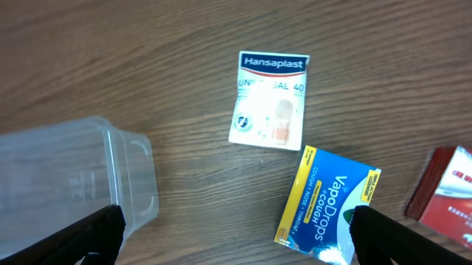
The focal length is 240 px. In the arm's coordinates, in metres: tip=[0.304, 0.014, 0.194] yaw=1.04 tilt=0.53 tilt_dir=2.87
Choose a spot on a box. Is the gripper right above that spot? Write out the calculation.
Box: at (335, 183)
Spot straight below the gripper: (258, 173)
Gap right in the picture ≈ 0.082 m
Gap up in the picture ≈ -0.006 m
Picture right, in the arm's axes = (cos(yaw), sin(yaw)) = (cos(1.04), sin(1.04)) = (0.506, 0.862)
Picture up, in the arm's axes = (-sin(yaw), cos(yaw)) = (-0.862, 0.506)
Move = gap right · picture right + gap up · picture up = 0.082 · (0.506, 0.862) + (-0.006) · (-0.862, 0.506) = (0.047, 0.068) m
New position = tip + move = (0.304, 0.014) + (0.047, 0.068) = (0.351, 0.082) m
Distance to move = √(0.047² + 0.068²) = 0.083 m
Lined up (within 0.02 m)? 0.083 ≥ 0.02, so no
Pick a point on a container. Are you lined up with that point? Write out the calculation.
Container: at (77, 165)
Spot straight below the gripper: (258, 173)
Gap right in the picture ≈ -0.254 m
Gap up in the picture ≈ 0.005 m
Picture right, in the arm's axes = (cos(yaw), sin(yaw)) = (cos(1.04), sin(1.04)) = (0.506, 0.862)
Picture up, in the arm's axes = (-sin(yaw), cos(yaw)) = (-0.862, 0.506)
Move = gap right · picture right + gap up · picture up = -0.254 · (0.506, 0.862) + 0.005 · (-0.862, 0.506) = (-0.133, -0.216) m
New position = tip + move = (0.304, 0.014) + (-0.133, -0.216) = (0.171, -0.202) m
Distance to move = √((-0.133)² + (-0.216)²) = 0.254 m
Lined up (within 0.02 m)? 0.254 ≥ 0.02, so no
